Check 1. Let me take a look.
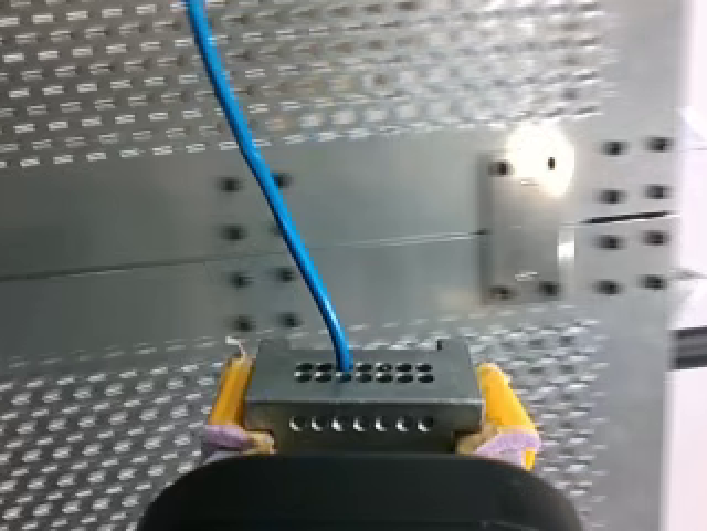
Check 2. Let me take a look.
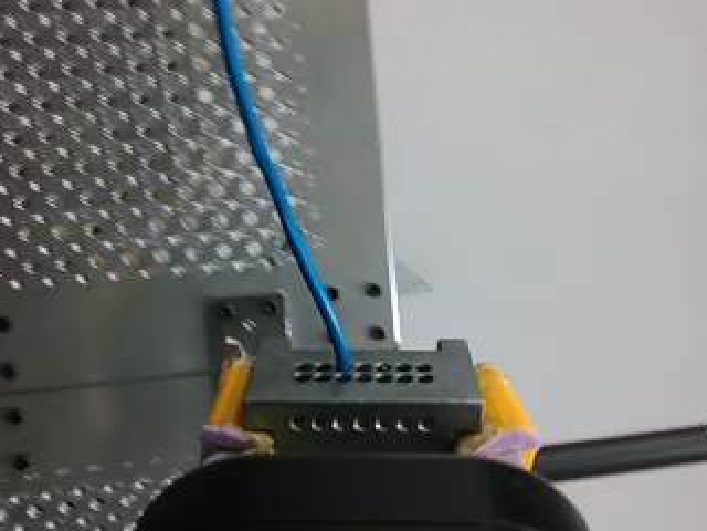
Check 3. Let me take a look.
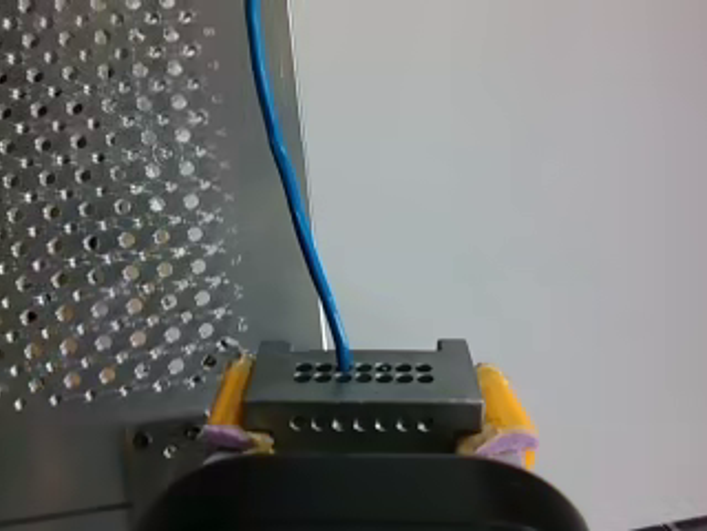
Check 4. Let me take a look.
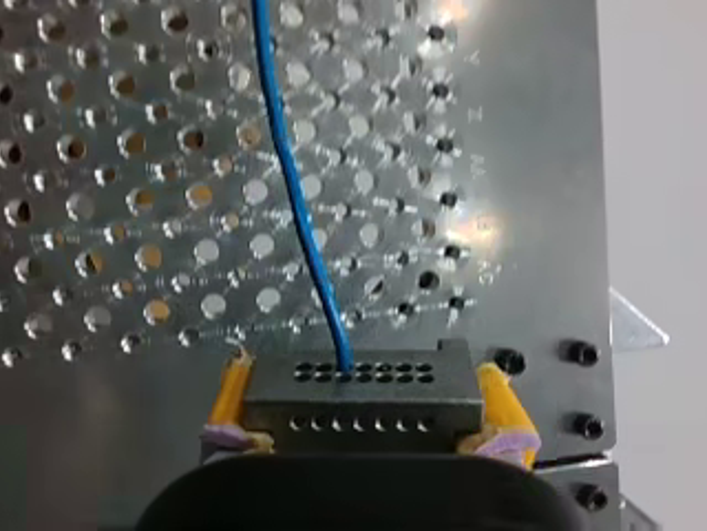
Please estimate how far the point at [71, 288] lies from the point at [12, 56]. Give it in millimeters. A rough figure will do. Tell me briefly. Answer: 79 mm
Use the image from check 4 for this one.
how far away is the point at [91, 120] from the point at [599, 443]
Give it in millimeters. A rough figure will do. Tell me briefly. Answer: Best guess: 225 mm.
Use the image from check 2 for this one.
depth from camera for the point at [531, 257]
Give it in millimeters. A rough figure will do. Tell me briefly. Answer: 483 mm, roughly.
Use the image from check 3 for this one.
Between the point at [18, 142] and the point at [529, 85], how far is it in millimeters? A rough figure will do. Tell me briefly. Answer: Around 324 mm.
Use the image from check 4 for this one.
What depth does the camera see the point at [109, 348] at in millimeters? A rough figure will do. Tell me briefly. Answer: About 237 mm.
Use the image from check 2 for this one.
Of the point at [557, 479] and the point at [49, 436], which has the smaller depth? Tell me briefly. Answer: The point at [49, 436], it seems.
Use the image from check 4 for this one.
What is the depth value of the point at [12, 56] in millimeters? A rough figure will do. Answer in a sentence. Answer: The point at [12, 56] sits about 224 mm away.
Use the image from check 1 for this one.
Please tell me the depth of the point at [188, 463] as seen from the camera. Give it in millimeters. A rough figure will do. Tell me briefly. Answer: Depth: 450 mm.
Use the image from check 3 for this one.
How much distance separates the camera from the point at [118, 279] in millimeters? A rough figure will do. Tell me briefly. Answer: Depth: 403 mm.
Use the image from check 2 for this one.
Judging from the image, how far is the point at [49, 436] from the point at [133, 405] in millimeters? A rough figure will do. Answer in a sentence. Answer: I get 56 mm.
